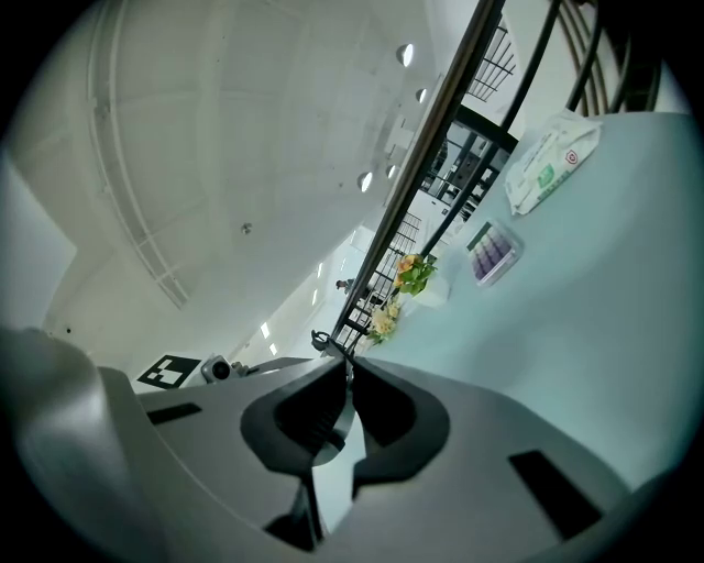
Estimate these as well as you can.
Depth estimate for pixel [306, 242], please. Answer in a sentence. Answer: It's about 11.9 feet away.
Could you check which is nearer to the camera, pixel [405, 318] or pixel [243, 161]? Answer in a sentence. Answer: That's pixel [405, 318].
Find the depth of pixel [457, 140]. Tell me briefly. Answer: Close to 13.5 feet.
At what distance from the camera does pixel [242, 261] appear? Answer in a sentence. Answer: I'd estimate 9.3 feet.
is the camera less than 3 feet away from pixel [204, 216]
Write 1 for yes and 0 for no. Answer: 0
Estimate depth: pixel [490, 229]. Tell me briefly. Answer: Maybe 0.9 feet.
